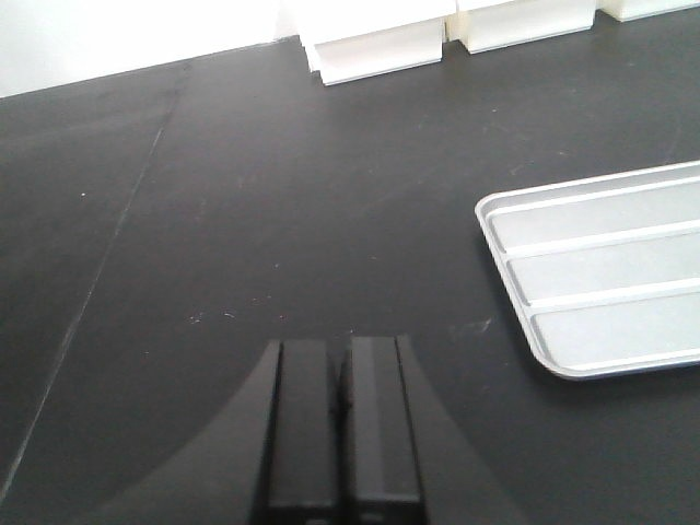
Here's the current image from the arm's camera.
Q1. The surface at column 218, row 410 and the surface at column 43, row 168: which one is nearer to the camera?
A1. surface at column 218, row 410

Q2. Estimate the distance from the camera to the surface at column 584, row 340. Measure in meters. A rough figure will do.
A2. 0.26

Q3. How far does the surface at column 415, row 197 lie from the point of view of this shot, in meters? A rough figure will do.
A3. 0.39

